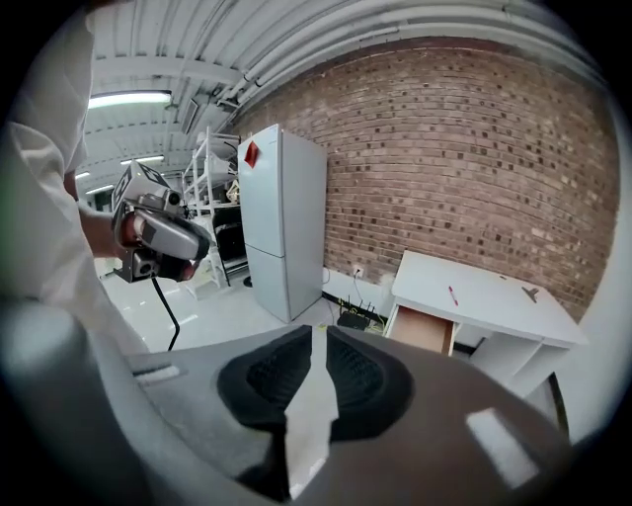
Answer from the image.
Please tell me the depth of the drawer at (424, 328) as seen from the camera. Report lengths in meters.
0.618 meters
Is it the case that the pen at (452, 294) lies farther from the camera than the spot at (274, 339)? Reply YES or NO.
YES
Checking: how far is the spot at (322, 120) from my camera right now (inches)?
46.0 inches
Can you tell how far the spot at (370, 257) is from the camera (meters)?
1.278 meters
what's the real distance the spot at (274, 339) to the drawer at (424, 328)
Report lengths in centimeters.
86.2 centimeters
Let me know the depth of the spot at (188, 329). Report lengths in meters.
1.094 meters
